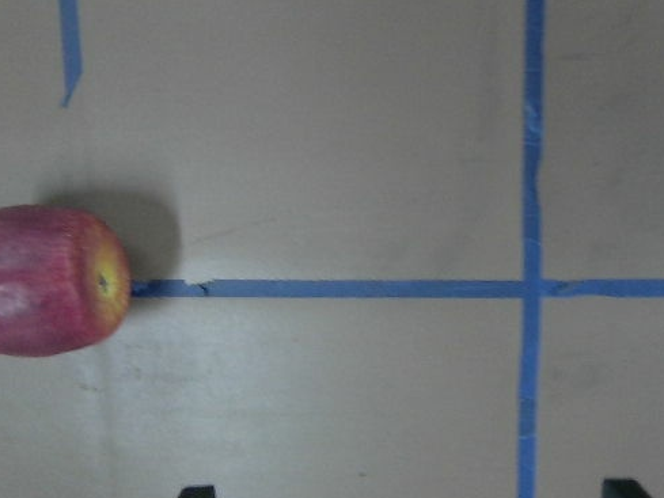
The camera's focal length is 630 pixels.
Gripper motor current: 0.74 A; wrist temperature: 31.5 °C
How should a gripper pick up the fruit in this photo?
Close gently around its sides so it doesn't bruise or roll away.
Is the gap between the camera and the point at column 535, row 475 smaller than 0.2 m? Reply YES or NO.
NO
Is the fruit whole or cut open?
It looks whole.
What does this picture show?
A red apple with a yellowish end lies at the left edge of a dull beige surface marked with strips of blue tape.
The point at column 591, row 291 closer than 0.24 m to the lens? Reply YES or NO.
NO
How far does the point at column 152, row 239 lie from the point of view of this shot, in m? Just the number.
0.352
Which is farther away in this picture, the red apple at column 37, row 278 or the point at column 188, row 105?
point at column 188, row 105
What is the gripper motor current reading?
0.74 A
